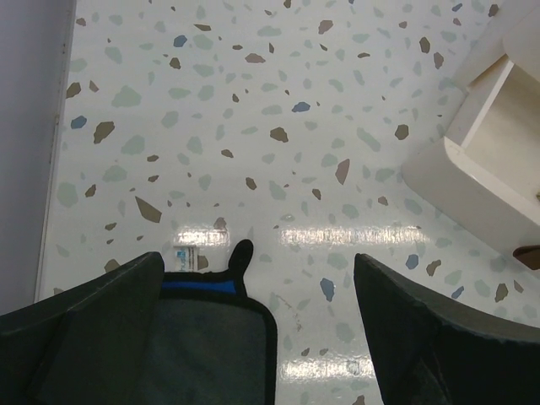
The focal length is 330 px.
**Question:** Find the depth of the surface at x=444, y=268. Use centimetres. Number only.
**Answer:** 32.3

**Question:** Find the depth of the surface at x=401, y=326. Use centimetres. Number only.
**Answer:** 9.4

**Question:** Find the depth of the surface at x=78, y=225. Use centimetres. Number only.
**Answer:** 29.9

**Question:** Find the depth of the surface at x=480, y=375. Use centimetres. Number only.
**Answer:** 5.9

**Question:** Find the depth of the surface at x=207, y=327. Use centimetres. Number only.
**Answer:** 28.6

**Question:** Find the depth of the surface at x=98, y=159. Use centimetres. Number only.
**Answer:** 31.2

